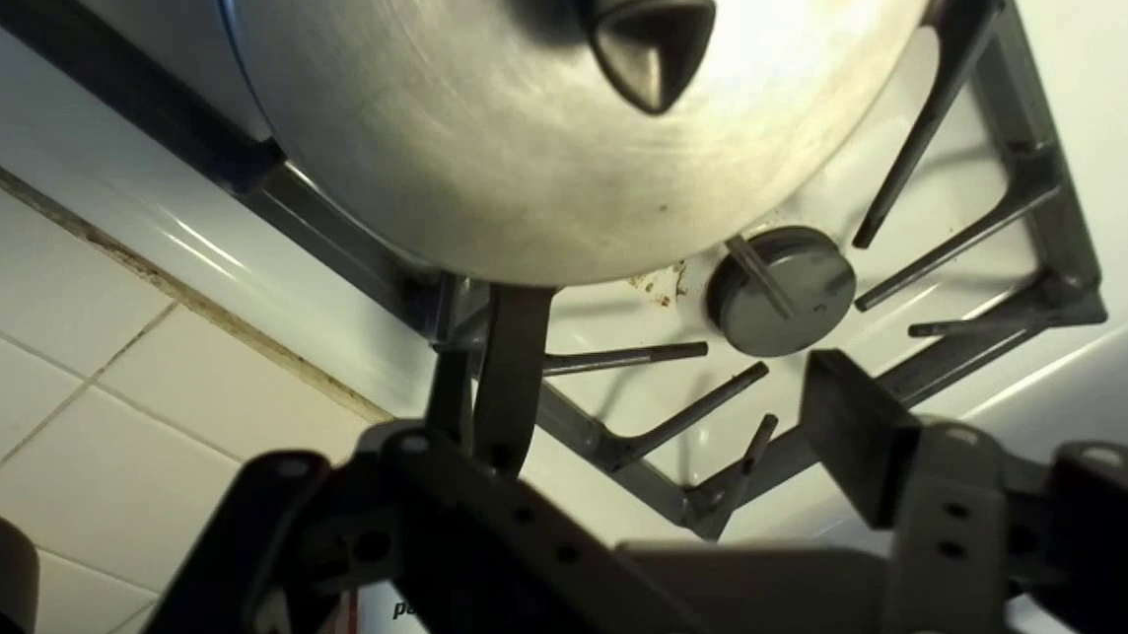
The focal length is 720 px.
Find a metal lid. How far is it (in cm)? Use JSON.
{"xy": [470, 66], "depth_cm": 15.3}
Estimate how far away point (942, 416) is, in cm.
42.9
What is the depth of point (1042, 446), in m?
0.459
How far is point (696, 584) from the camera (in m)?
0.089
